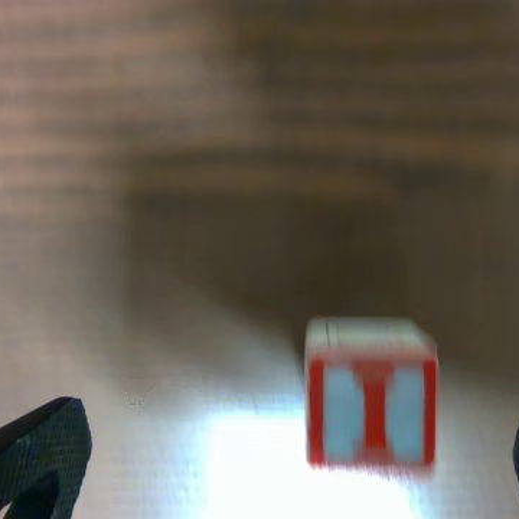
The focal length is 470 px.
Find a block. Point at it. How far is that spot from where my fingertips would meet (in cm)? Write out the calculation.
Where the fingertips would meet: at (293, 425), depth ≈ 9.5 cm
Block: at (372, 358), depth ≈ 10.5 cm
Ahead = object depth - fingertip depth = 10.5 - 9.5 = 1.0 cm
Right of the fingertips ≈ 1.8 cm
Down from the fingertips ≈ -1.2 cm
Distance = sqrt(ahead^2 + right^2 + down^2) = sqrt(1.0^2 + 1.8^2 + (-1.2)^2) = 2.4 cm
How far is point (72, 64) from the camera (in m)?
0.138
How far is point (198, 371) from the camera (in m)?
0.138
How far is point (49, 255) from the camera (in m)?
0.139
